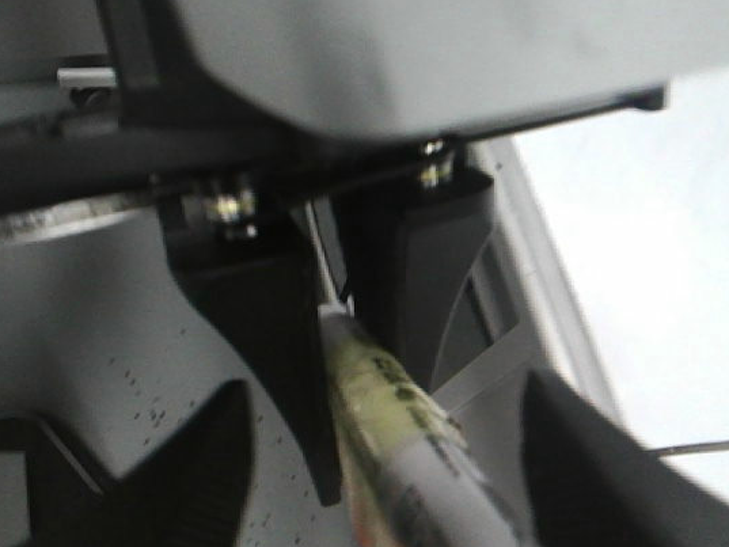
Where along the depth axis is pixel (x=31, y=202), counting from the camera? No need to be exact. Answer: The estimated depth of pixel (x=31, y=202) from the camera is 0.09m.
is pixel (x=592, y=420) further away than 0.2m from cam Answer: nope
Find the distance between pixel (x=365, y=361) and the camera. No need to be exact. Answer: The depth at pixel (x=365, y=361) is 0.14m.
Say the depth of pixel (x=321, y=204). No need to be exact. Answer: The range from the camera to pixel (x=321, y=204) is 0.16m.
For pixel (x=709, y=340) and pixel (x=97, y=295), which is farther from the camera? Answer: From the camera's viewpoint, the farther of pixel (x=709, y=340) and pixel (x=97, y=295) is pixel (x=97, y=295).
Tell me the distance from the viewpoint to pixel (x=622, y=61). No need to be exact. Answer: The z-distance from the camera to pixel (x=622, y=61) is 0.07m.
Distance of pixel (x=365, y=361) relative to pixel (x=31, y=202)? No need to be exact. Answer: As the crow flies, pixel (x=31, y=202) to pixel (x=365, y=361) is 0.07m.
